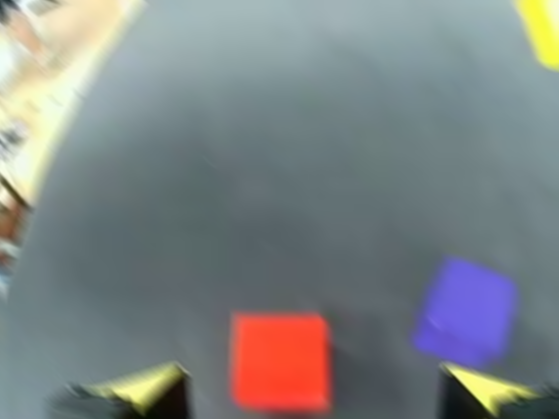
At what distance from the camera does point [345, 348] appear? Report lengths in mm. 135 millimetres
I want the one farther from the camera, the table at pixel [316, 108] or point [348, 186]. The table at pixel [316, 108]
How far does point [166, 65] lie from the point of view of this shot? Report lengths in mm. 272 millimetres
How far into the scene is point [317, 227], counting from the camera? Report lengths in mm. 170 millimetres
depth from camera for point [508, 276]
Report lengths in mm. 146 millimetres
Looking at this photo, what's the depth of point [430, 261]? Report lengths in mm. 155 millimetres
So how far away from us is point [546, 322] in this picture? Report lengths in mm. 129 millimetres
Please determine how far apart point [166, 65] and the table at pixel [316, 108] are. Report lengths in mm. 139 millimetres
